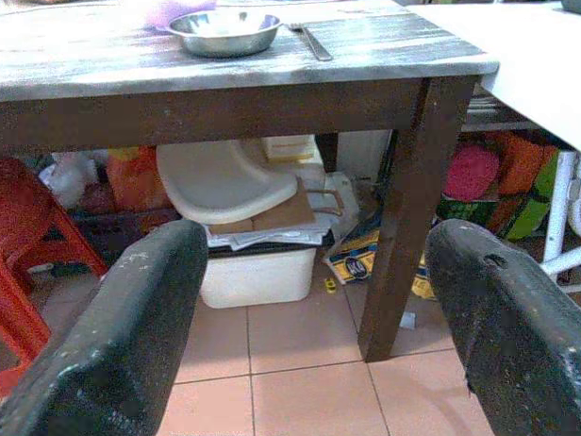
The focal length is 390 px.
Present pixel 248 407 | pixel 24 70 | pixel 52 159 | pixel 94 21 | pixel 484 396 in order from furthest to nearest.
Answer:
pixel 52 159 > pixel 248 407 > pixel 94 21 > pixel 24 70 > pixel 484 396

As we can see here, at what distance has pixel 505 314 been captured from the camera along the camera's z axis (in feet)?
0.221

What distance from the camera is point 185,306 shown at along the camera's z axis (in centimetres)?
8.6

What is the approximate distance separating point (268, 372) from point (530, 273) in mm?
915

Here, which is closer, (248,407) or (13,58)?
(13,58)

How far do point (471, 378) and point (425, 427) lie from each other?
871 mm

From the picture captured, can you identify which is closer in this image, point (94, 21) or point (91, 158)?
point (94, 21)

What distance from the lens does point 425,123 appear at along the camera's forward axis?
51.2cm

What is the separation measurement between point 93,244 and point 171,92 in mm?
782

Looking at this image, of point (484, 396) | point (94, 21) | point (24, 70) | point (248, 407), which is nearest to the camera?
point (484, 396)

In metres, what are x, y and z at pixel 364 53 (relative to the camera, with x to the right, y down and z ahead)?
(0.090, -0.200, 0.464)

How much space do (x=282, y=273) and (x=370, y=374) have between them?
31.7cm

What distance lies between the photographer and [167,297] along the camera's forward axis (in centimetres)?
7.4

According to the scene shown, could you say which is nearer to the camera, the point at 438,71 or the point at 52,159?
the point at 438,71

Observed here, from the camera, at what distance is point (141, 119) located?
1.496ft

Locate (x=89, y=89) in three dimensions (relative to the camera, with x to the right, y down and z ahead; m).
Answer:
(-0.215, -0.137, 0.405)

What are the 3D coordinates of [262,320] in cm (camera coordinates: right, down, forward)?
(-7.5, 27.2, 101.5)

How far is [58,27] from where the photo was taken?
575 millimetres

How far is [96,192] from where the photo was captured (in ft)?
3.343

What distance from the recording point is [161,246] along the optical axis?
3.11 inches

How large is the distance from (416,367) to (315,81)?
74.9cm

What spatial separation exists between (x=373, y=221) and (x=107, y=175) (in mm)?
732

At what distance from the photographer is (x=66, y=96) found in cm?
40.7
